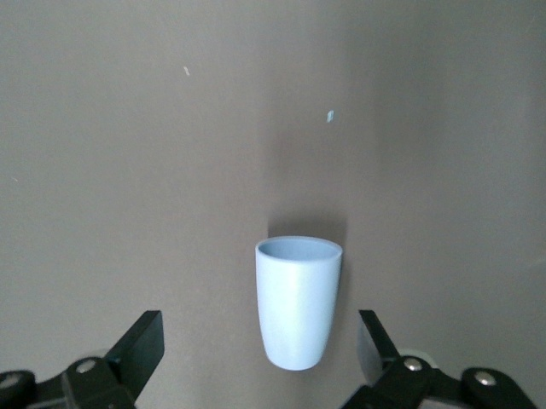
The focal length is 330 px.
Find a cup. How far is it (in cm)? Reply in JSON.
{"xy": [298, 302], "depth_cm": 25.8}
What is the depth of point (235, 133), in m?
0.331
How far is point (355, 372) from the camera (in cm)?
34.2
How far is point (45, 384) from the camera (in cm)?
10.4
